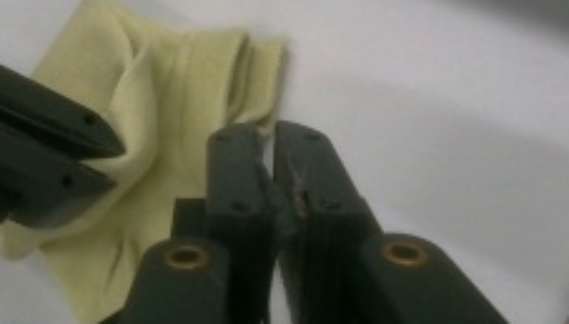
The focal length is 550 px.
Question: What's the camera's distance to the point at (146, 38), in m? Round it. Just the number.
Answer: 0.17

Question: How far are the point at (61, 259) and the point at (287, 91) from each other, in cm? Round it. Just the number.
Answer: 9

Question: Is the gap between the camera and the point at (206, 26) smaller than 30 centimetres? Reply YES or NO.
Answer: YES

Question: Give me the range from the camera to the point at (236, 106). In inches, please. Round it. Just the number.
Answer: 6

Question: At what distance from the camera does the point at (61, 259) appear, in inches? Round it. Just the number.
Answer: 7

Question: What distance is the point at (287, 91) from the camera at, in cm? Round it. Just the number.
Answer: 16

